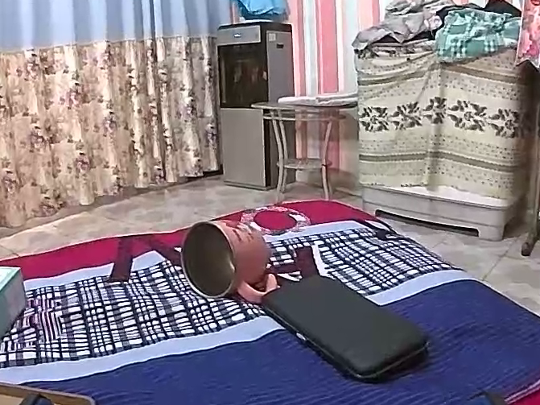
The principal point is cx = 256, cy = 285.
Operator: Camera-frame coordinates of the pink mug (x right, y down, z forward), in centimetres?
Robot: [-3.3, -0.2, 49.6]
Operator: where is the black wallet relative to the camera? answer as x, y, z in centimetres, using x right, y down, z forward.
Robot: [8.1, 6.2, 41.3]
